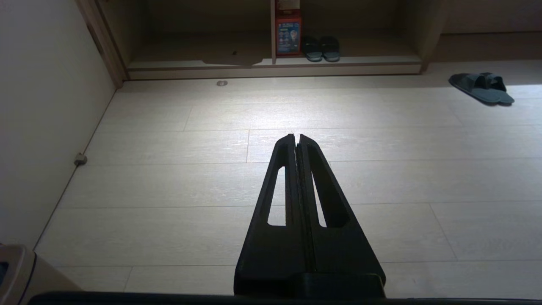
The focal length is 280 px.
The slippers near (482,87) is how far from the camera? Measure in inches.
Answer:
Roughly 53.0 inches.
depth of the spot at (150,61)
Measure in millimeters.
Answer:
1523 millimeters.
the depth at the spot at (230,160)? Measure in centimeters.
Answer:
106.1 centimeters, roughly.
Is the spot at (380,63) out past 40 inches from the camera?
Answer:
yes
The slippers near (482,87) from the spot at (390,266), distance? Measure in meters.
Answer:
Roughly 1.127 meters in a straight line.
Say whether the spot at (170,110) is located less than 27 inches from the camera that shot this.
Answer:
no
